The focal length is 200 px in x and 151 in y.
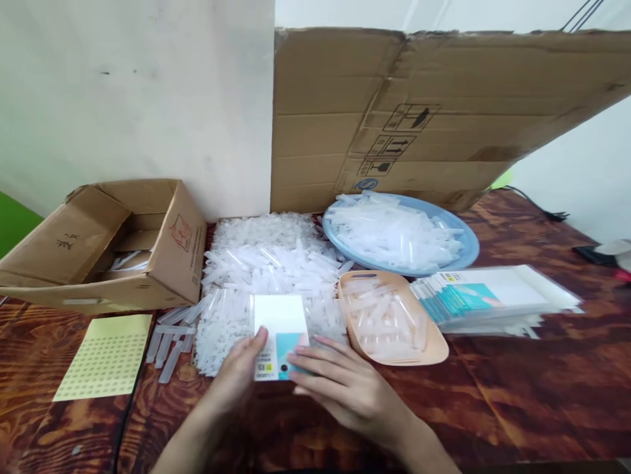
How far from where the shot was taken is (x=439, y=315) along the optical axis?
418 mm

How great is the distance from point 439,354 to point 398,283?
171 mm

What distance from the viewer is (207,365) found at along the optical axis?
0.319 metres

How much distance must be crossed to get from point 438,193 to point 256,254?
58.7cm

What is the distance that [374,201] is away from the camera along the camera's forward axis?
604 millimetres

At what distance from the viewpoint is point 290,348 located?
11.63 inches

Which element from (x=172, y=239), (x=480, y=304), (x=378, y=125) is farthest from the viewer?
(x=378, y=125)

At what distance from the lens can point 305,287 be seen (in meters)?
0.436

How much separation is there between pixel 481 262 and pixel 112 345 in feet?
2.982

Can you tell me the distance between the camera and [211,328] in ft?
1.198

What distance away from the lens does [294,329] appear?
0.315 meters

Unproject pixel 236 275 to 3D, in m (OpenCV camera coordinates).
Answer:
(-0.175, 0.115, 0.431)

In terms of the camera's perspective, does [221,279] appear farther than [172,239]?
Yes

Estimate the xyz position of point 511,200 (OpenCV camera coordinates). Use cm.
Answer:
(68.7, -17.6, 92.0)

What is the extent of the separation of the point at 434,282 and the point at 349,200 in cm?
31.3

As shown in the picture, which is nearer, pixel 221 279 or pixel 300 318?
pixel 300 318

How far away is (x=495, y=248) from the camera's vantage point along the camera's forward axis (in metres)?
0.718

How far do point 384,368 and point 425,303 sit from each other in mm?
174

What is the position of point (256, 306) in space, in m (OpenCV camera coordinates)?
(-0.099, 0.156, 0.331)

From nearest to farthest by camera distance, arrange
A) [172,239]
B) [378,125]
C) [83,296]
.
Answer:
[83,296] → [172,239] → [378,125]

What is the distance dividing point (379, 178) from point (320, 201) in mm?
173

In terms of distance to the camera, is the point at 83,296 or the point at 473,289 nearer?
the point at 83,296

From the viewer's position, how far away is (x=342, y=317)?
0.427 metres
